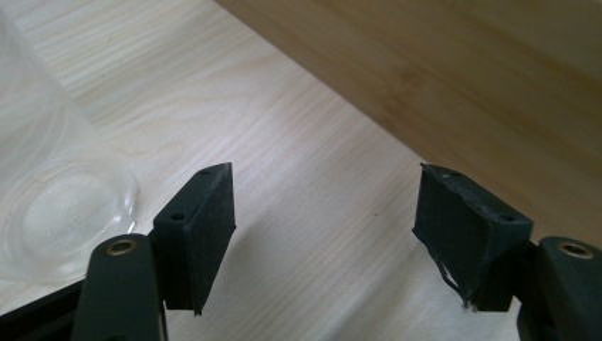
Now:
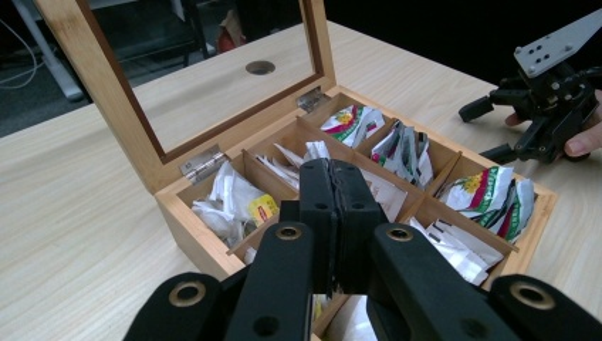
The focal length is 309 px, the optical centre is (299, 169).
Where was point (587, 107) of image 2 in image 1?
out of view
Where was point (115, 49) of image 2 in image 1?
out of view
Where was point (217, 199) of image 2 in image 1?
out of view
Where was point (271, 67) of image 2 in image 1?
out of view
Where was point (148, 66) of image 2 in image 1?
out of view
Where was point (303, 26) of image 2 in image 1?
out of view
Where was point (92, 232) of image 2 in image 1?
out of view
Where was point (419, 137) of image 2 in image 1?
out of view
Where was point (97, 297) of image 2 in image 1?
[82, 45]
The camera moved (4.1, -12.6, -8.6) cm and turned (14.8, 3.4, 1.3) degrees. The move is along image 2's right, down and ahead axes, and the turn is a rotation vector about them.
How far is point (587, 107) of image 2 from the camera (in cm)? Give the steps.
Match in image 1: out of view, so can't triangulate
Depth: about 31.6 cm
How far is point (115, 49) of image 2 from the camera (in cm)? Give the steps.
Match in image 1: out of view, so can't triangulate
Depth: about 20.0 cm
